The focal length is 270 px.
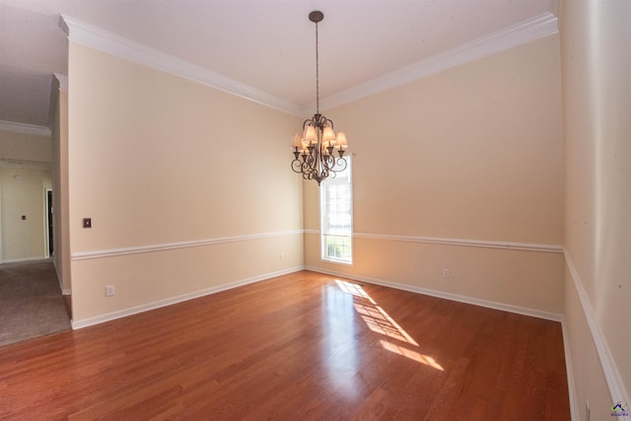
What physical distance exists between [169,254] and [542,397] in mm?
4083

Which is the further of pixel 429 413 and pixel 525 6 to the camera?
pixel 525 6

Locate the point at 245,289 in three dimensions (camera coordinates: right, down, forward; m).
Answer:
(-1.12, 1.27, 4.30)

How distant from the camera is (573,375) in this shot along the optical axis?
6.22 ft

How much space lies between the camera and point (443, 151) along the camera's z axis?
145 inches

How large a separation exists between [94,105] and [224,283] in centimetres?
288

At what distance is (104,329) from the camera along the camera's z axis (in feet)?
9.65

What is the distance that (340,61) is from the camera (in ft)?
12.3

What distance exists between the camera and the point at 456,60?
3.55 metres

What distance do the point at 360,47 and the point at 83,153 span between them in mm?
3522

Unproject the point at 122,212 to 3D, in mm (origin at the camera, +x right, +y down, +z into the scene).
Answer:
(-2369, 24, 3281)

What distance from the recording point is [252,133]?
4.66 meters

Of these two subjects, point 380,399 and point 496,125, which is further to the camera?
point 496,125

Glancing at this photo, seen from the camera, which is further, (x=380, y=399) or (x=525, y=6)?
(x=525, y=6)

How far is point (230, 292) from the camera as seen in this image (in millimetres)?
4172

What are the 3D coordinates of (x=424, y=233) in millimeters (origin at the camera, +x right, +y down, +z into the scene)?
(1590, 331, 3896)

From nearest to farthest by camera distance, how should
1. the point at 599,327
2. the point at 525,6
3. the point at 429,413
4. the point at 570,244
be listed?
the point at 599,327
the point at 429,413
the point at 570,244
the point at 525,6

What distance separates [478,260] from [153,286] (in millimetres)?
4267

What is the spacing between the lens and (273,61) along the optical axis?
12.3 ft

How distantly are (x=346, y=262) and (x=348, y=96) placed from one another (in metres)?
2.99

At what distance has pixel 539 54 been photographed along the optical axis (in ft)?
9.82

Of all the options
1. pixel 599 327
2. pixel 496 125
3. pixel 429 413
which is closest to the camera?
pixel 599 327

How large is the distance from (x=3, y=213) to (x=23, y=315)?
539 centimetres
